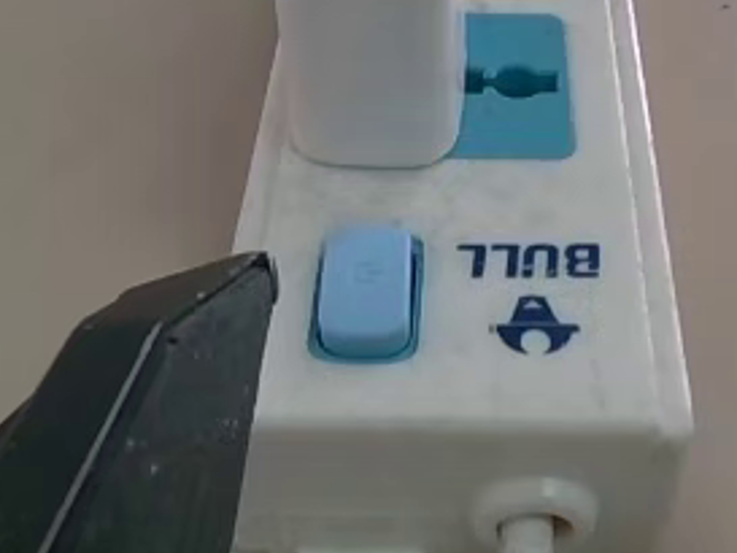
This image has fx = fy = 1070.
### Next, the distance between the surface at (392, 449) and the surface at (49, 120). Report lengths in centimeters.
11.0 cm.

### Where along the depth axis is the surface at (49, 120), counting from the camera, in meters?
0.204 m.

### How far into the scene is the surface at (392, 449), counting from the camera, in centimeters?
12.7 cm.

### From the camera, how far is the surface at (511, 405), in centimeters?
12.3 cm.

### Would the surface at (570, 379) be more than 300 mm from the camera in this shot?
No.

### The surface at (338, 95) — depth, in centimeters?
13.8 cm.

